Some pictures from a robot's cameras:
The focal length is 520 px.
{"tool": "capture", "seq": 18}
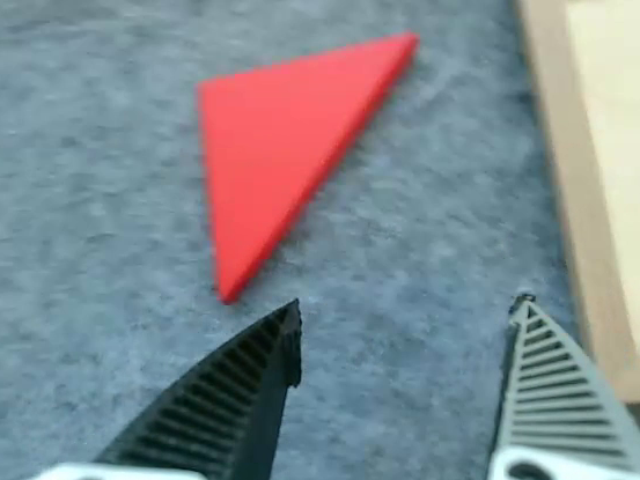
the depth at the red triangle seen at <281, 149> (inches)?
Its depth is about 5.8 inches.

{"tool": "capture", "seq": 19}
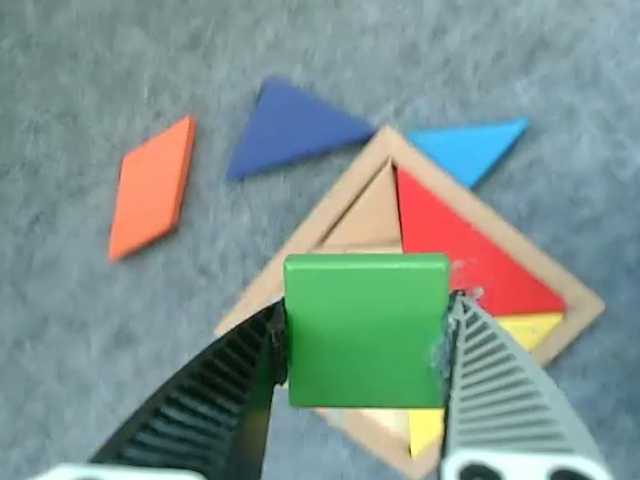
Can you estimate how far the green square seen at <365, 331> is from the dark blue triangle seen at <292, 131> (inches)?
I get 4.3 inches.

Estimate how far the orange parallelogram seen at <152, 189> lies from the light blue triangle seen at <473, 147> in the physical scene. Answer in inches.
~5.2 inches

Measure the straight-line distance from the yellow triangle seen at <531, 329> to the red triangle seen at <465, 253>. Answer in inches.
Straight line: 1.7 inches.

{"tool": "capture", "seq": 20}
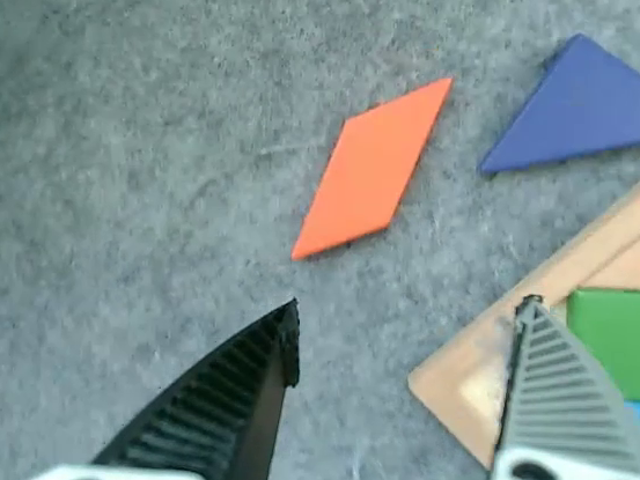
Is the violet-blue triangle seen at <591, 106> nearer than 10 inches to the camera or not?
Yes.

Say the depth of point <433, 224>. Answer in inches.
Around 6.8 inches.

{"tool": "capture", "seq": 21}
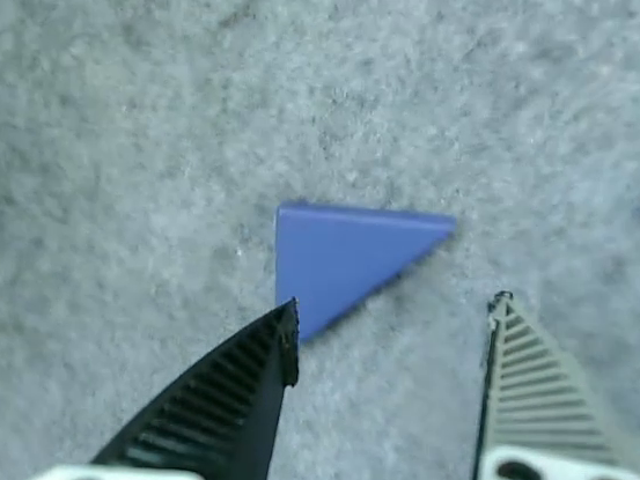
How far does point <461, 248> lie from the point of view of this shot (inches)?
Looks like 5.6 inches.

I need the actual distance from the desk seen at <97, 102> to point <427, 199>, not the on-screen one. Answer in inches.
Approximately 3.7 inches.

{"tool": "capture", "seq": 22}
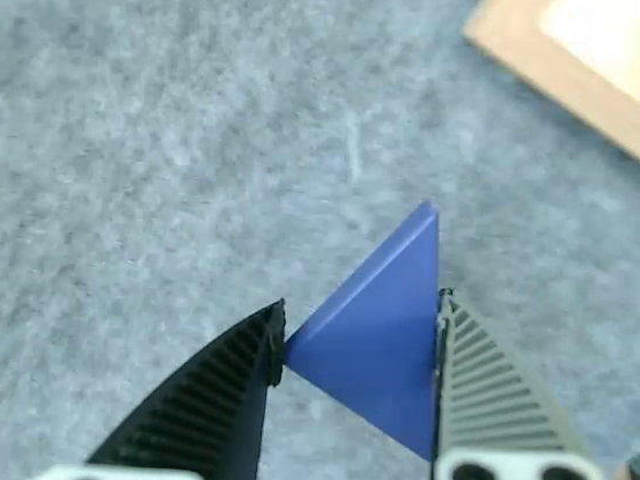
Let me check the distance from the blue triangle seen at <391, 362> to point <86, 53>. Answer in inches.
Approximately 3.9 inches.

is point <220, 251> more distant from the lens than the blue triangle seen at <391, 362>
Yes.

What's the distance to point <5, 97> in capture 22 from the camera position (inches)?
Somewhere near 4.8 inches.

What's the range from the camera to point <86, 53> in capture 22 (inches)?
4.7 inches or so.

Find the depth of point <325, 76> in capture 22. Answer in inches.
It's about 4.9 inches away.

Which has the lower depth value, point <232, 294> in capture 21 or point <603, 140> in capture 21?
I'd say point <603, 140> in capture 21.

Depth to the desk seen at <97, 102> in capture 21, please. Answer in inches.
The camera is 5.7 inches from the desk seen at <97, 102> in capture 21.

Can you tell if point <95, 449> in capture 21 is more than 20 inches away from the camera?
No.

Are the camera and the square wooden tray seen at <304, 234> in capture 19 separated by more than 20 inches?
No.

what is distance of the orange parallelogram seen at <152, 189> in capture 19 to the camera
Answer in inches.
I'd say 8.6 inches.

